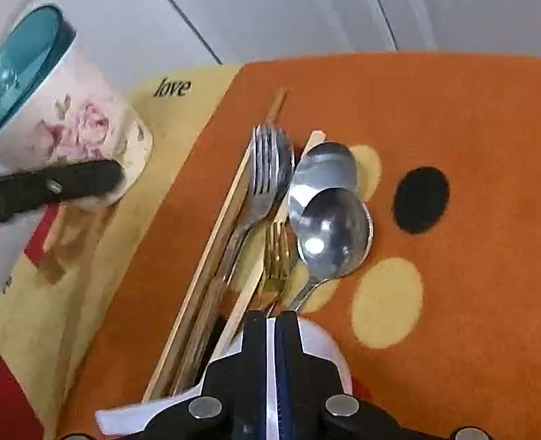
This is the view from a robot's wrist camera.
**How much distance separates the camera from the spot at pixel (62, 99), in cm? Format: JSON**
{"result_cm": 24.3}

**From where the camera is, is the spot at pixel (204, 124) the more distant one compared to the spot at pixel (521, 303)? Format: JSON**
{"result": true}

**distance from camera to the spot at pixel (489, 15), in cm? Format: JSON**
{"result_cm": 50.4}

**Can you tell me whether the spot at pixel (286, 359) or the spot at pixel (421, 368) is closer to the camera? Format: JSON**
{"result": "spot at pixel (286, 359)"}

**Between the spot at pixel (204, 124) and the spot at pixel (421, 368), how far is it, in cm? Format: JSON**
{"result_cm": 23.3}

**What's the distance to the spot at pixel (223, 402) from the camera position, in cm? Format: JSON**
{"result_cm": 8.0}

